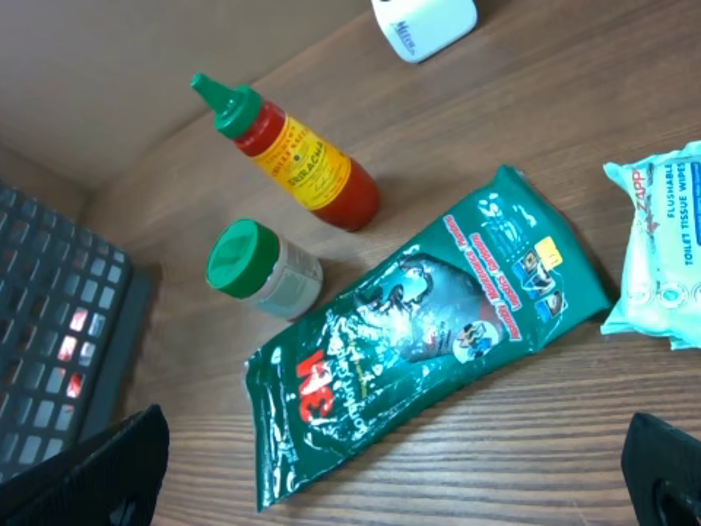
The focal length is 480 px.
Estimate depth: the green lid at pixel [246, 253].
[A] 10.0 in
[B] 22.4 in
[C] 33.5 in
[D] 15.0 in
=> D
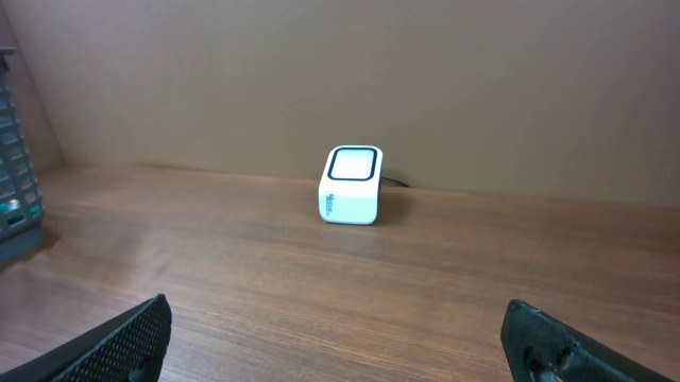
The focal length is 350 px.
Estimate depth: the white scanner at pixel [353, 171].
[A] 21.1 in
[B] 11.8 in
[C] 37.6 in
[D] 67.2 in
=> A
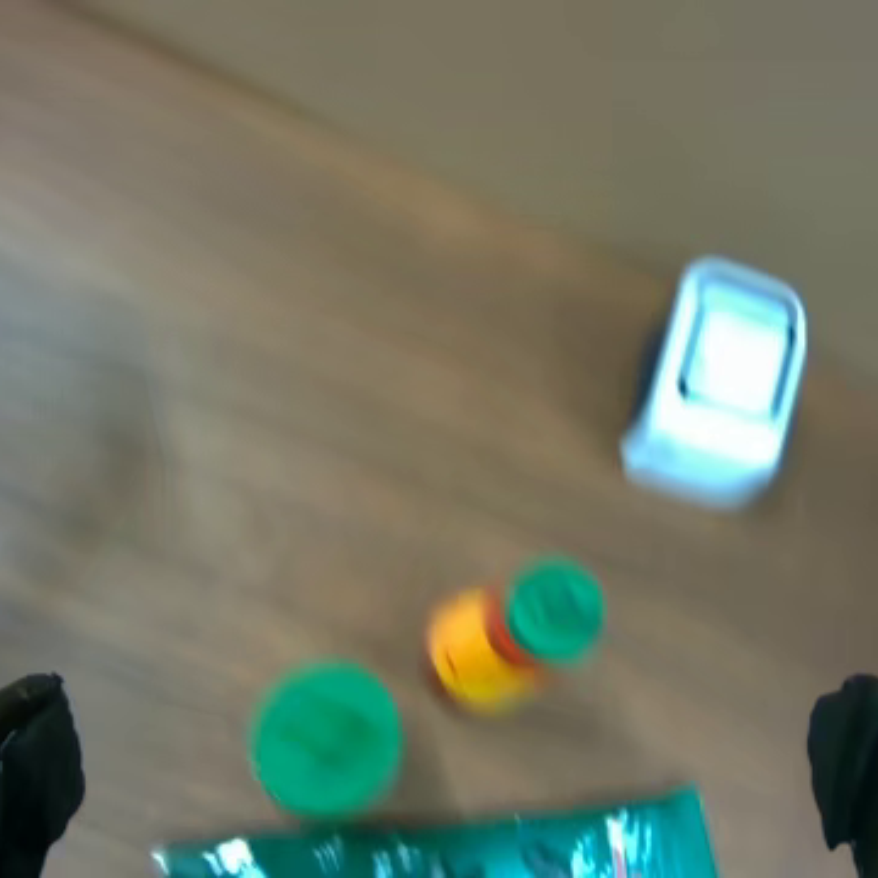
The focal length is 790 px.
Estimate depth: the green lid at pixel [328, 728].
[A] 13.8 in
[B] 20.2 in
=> A
